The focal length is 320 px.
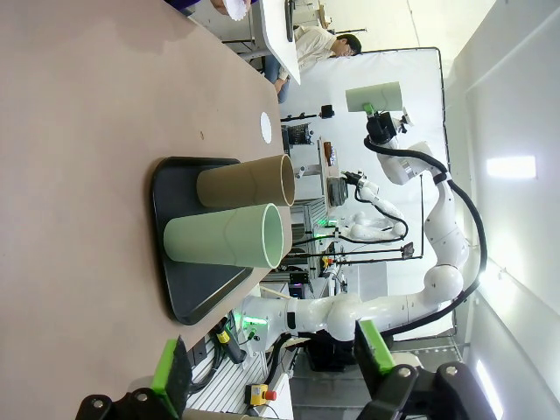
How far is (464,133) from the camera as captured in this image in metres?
3.408

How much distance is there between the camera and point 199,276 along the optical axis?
0.542 meters

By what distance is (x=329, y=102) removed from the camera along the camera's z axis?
3315 mm

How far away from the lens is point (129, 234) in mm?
371

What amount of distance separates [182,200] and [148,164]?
93 mm

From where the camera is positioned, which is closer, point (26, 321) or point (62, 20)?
point (26, 321)

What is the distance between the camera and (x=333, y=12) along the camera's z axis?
10.788ft

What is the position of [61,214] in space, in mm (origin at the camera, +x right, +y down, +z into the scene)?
(-214, -2, 268)

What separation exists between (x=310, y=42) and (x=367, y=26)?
144.2 centimetres

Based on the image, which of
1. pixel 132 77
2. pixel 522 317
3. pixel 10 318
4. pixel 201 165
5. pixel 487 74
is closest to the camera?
pixel 10 318

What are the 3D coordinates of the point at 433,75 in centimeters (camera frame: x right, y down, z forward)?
(181.5, -161.3, 307.8)

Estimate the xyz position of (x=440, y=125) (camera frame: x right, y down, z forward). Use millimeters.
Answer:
(1900, -1044, 3207)

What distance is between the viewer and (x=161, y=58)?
44.4cm

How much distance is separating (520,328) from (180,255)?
335.0 cm

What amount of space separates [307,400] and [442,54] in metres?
4.243

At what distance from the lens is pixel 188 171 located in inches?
20.03

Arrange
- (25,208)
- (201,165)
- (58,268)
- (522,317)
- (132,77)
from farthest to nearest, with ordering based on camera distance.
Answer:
(522,317)
(201,165)
(132,77)
(58,268)
(25,208)

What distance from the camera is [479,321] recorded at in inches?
127.00

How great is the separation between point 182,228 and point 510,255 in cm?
337.5

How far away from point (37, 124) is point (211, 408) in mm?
875

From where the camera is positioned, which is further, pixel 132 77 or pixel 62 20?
pixel 132 77

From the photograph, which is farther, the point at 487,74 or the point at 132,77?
the point at 487,74

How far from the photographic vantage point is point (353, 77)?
3.214 meters
